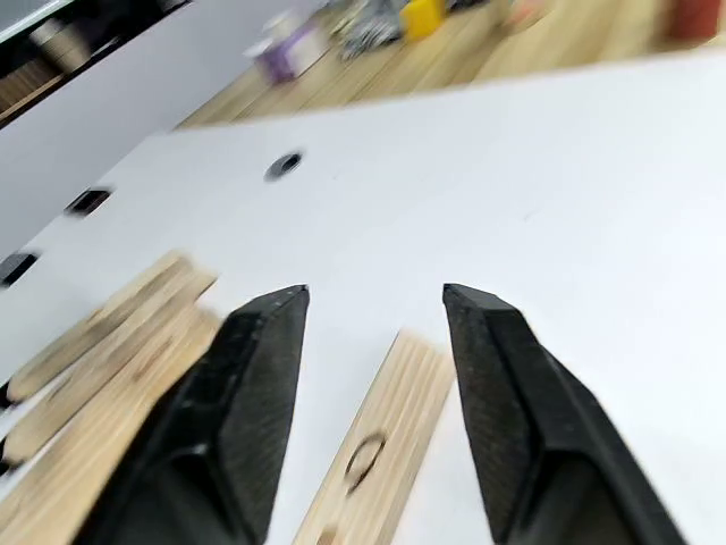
Q1. What's the distance to point (378, 486) from the camera position, in cm? Leave out the unit.
A1. 16.5

Q2. Compared with point (272, 479), is point (300, 521) farther from the camera?
A2. Yes.

Q3. hey which is further back, point (69, 458) or point (720, 517)
A3. point (69, 458)

Q4. How far into the scene is point (385, 517), counting from the camera, in cm? Leave out the unit.
A4. 15.5

